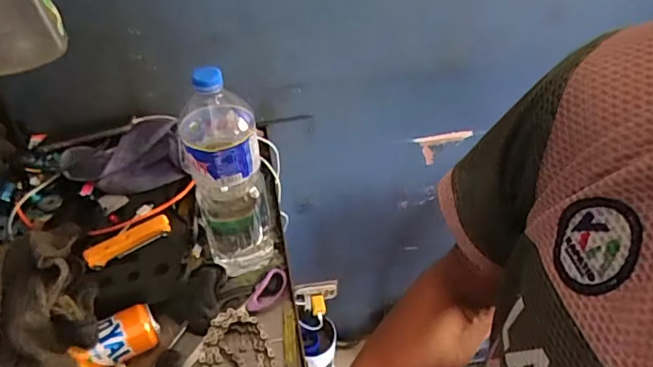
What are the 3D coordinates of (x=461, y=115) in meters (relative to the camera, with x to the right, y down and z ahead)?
(0.285, -0.142, 1.047)

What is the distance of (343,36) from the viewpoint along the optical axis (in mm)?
848

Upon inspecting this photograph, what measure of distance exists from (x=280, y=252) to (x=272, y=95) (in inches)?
12.78

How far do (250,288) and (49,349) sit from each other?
241 millimetres

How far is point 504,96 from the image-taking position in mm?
1046

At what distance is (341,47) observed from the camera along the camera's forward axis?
0.868 metres

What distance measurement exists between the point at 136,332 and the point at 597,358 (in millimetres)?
525

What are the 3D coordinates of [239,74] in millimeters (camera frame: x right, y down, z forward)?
(-172, -215, 984)

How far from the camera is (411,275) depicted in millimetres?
1382

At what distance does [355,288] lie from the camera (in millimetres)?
1374

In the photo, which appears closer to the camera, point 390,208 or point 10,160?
point 10,160

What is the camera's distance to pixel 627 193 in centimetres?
22.8

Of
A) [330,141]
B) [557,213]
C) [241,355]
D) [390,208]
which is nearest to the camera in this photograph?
[557,213]

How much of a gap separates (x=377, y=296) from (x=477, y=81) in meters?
0.686

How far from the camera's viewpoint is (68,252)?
0.634 meters

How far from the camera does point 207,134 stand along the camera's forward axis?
628 millimetres

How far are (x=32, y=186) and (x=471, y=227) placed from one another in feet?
2.274

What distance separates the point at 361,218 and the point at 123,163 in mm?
595

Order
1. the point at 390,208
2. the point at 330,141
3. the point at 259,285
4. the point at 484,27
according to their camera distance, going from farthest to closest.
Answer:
the point at 390,208
the point at 330,141
the point at 484,27
the point at 259,285

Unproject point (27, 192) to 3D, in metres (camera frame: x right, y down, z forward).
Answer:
(-0.448, 0.014, 0.750)

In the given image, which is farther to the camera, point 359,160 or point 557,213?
point 359,160

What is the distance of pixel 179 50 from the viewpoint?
885 mm

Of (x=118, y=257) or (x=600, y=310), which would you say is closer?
(x=600, y=310)
